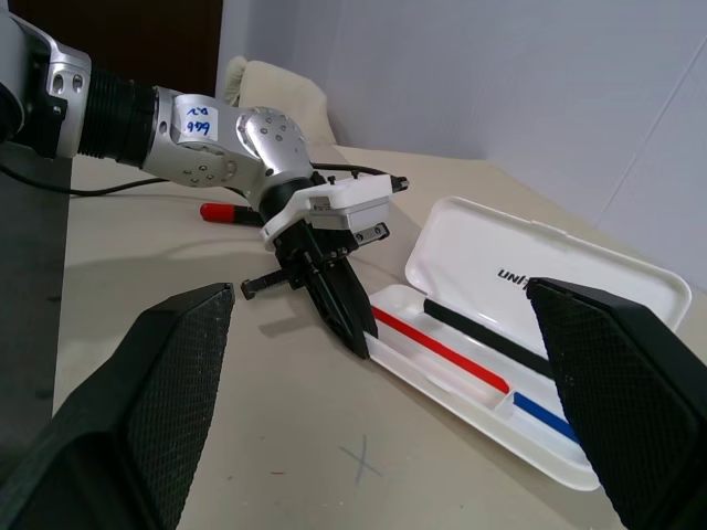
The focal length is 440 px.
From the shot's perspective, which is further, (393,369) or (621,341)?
(393,369)

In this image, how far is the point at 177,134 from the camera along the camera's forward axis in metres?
0.279

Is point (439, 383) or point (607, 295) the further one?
point (439, 383)

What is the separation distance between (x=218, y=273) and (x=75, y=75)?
168 millimetres

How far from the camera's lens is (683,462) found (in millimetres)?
58

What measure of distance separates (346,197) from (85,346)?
18.4 centimetres

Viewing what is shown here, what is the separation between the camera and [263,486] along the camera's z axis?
0.216 metres

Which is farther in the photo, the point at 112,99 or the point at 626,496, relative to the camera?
the point at 112,99

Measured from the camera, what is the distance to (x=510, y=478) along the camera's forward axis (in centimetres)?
24.9

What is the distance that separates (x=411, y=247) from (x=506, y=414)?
23.5 centimetres

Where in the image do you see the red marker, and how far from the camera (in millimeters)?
(228, 211), 419 millimeters

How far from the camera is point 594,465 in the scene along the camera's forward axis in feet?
0.253

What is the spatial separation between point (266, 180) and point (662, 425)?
0.283m

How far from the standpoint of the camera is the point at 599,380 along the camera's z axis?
75mm

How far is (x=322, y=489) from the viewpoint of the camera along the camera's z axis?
221 millimetres

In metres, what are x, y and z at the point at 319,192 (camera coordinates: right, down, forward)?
(-0.017, -0.043, 0.261)

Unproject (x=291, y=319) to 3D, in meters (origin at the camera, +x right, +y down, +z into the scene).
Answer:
(-0.043, 0.042, 0.330)

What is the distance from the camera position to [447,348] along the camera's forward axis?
12.95 inches
